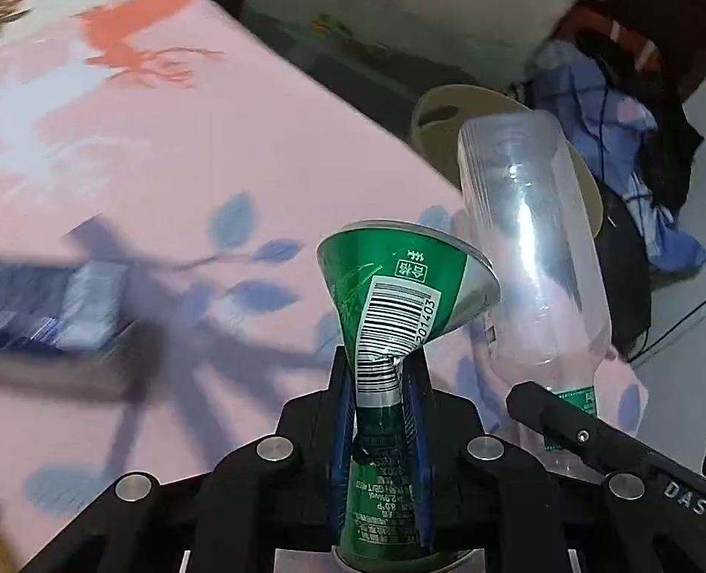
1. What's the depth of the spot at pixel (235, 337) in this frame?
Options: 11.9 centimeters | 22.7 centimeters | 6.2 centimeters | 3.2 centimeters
22.7 centimeters
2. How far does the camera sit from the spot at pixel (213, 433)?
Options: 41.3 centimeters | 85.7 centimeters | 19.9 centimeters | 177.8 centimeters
19.9 centimeters
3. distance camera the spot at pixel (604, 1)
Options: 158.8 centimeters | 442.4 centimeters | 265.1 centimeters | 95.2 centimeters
95.2 centimeters
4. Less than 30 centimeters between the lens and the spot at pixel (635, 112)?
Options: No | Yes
No
